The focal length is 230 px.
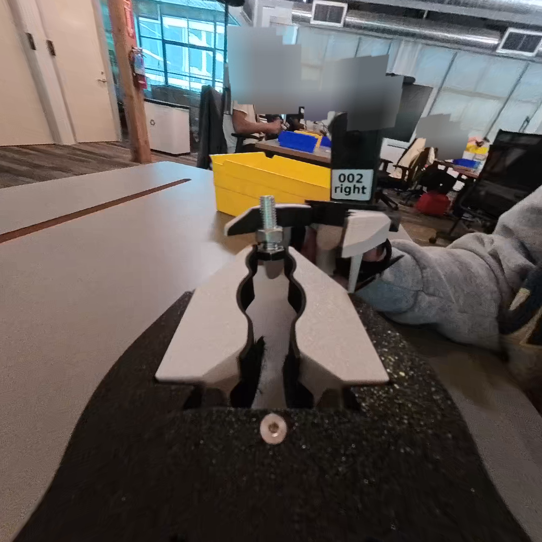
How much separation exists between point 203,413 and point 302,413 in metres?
0.023

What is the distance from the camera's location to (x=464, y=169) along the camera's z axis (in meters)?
3.157

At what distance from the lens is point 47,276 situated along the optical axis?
23.6cm

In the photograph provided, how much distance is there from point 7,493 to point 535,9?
6355 millimetres

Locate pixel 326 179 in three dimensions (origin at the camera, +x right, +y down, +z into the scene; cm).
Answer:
(13.0, -21.4, 53.4)

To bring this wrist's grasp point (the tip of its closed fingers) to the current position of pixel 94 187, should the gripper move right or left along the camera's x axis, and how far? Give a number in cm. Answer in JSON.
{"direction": "left", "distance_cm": 35.6}

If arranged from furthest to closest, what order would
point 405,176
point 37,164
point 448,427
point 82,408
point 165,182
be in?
point 405,176
point 37,164
point 165,182
point 82,408
point 448,427

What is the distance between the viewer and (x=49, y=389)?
0.495 ft

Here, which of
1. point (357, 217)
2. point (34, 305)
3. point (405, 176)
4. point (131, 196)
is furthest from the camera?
point (405, 176)

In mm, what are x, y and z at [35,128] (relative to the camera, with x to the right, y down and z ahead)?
(-3175, -1920, 3065)

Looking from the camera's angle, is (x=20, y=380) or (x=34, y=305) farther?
(x=34, y=305)

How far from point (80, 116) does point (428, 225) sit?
17.766 feet

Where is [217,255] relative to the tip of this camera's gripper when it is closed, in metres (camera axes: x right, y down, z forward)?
(-0.077, -0.006, 0.174)

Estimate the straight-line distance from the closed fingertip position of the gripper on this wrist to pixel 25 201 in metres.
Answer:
0.454

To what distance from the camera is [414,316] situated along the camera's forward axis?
260 mm

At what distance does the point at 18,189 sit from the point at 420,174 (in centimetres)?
417.2

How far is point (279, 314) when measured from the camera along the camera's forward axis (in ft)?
0.811

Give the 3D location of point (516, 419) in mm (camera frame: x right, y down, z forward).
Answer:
(206, 125, 191)

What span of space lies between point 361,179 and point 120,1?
3.894 metres

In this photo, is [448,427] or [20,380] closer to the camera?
[448,427]

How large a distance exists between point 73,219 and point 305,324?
16.49 inches

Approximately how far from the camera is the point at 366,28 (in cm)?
464.1

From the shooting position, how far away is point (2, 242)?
27.0cm

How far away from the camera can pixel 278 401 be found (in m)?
0.170

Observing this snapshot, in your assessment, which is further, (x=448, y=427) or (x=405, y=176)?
(x=405, y=176)

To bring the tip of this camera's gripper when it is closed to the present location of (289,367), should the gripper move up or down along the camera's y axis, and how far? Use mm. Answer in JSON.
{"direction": "down", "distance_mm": 98}

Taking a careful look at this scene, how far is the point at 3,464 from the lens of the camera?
11.9 centimetres
